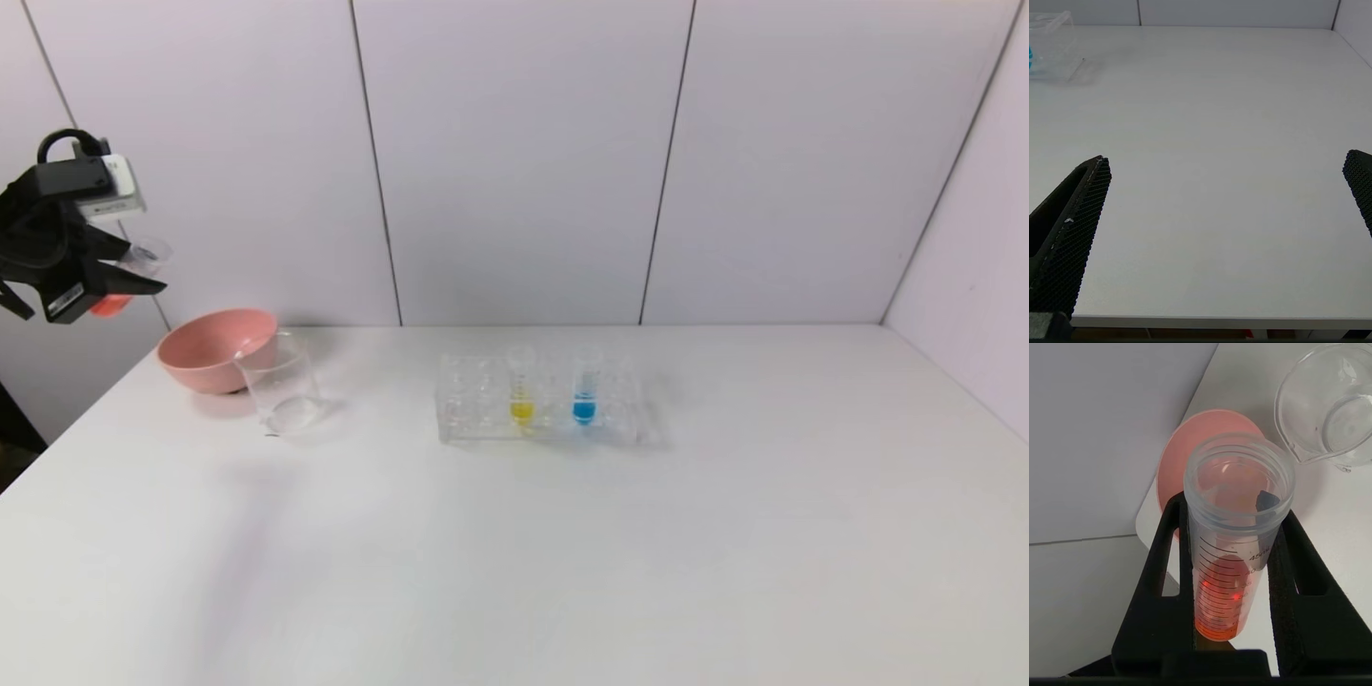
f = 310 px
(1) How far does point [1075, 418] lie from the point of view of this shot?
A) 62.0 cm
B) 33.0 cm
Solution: B
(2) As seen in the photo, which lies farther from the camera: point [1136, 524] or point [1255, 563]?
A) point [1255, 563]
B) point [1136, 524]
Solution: B
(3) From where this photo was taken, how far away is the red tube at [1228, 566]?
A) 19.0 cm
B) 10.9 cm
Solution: B
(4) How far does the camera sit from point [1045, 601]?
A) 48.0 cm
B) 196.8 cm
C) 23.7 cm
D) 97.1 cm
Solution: A
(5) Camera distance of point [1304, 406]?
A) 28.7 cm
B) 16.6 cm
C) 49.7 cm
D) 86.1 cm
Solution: A
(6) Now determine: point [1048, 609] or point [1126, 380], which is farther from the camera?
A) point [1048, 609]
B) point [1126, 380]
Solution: A
